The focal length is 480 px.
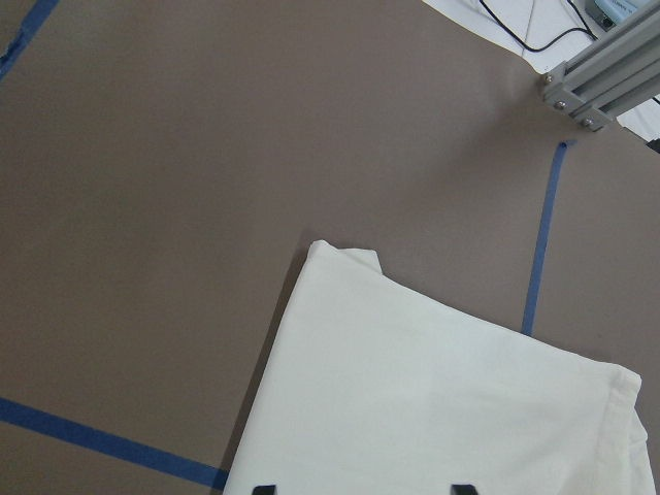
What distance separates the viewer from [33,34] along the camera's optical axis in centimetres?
29.1

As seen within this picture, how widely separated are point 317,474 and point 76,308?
16.9 centimetres

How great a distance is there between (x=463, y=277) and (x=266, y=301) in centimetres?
15.4

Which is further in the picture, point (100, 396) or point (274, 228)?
point (274, 228)

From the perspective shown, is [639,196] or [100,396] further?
[639,196]

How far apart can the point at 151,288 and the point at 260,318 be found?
6.7 cm

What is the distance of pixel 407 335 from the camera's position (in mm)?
335

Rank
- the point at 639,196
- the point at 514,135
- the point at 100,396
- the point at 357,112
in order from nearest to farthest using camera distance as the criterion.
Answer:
1. the point at 100,396
2. the point at 357,112
3. the point at 514,135
4. the point at 639,196

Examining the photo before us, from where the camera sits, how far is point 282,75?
34.8cm

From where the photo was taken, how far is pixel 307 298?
314mm

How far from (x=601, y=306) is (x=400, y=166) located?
0.213 metres

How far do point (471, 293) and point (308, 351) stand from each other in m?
0.137

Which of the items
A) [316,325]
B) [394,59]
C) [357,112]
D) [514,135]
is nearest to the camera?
[316,325]

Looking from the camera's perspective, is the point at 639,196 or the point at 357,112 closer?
the point at 357,112

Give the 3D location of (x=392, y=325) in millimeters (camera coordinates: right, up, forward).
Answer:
(43, -52, 332)

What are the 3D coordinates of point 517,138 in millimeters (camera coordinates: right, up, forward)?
(163, 97, 418)

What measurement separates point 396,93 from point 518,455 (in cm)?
28.6

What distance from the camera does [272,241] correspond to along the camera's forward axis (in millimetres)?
315

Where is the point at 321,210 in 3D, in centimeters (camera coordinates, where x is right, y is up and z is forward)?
(-0.6, 2.7, 33.3)

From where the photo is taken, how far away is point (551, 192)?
0.418m

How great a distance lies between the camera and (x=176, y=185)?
0.989 ft

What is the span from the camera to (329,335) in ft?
1.030

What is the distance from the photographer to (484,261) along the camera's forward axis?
374 millimetres
